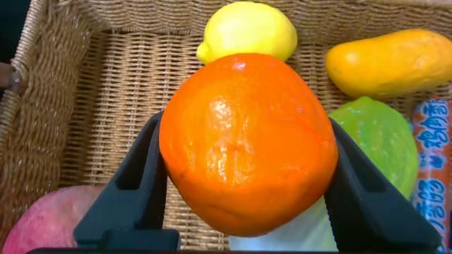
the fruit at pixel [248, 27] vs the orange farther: The fruit.
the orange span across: 63 mm.
